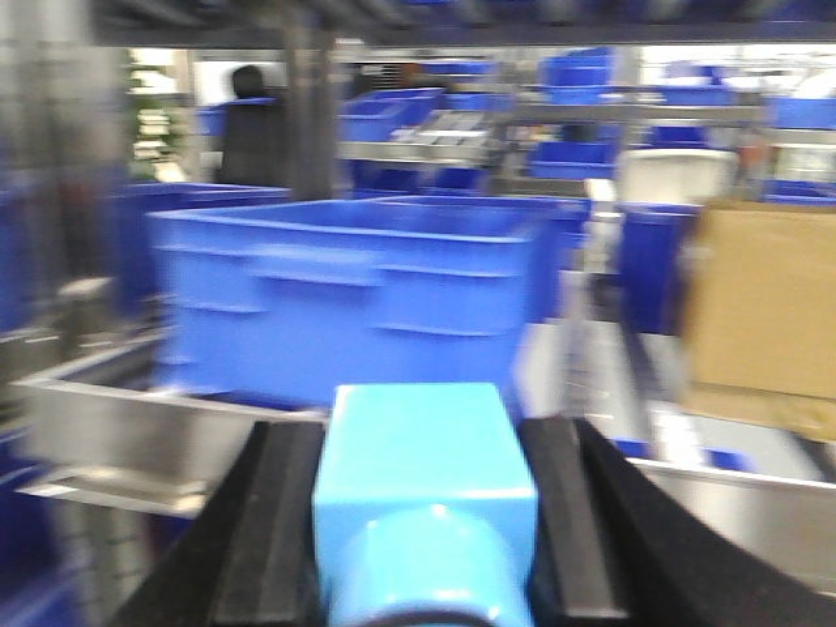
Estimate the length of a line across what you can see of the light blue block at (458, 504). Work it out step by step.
Physical size ≈ 3.1 cm
Edge pixels: (314, 504), (537, 504)
Apparent size = 537 - 314 = 223 px
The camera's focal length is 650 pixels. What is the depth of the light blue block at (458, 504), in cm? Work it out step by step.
Distance from the camera = focal length * physical size / apparent size = 650 * 3.1 / 223 = 9.0 cm
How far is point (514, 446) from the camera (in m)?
0.101
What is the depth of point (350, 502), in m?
0.089
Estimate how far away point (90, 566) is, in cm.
67.3
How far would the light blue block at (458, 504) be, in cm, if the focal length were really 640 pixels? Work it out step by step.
Distance from the camera = focal length * physical size / apparent size = 640 * 3.1 / 223 = 8.9 cm
